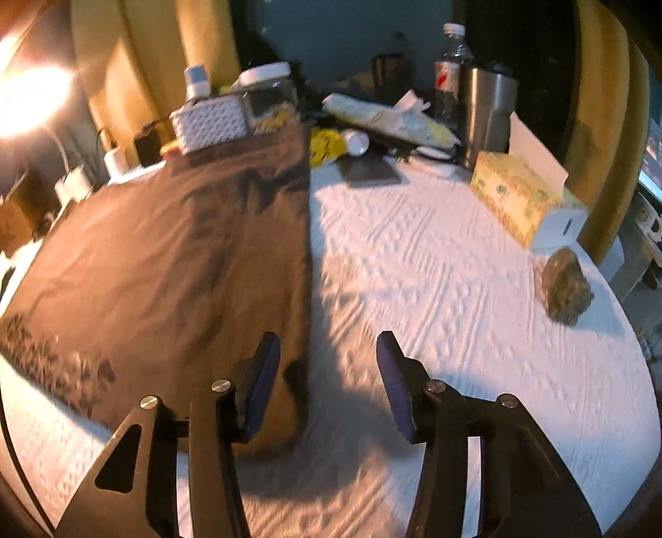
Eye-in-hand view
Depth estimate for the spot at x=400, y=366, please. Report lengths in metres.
Depth: 0.089 m.
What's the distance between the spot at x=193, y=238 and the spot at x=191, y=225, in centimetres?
That's roughly 2.1 cm.
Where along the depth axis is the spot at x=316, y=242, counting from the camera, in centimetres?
Looks like 21.2 cm.
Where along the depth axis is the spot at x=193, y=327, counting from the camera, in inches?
About 5.7 in from the camera.
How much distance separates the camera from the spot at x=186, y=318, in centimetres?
About 15.0 cm.
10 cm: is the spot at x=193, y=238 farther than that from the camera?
yes
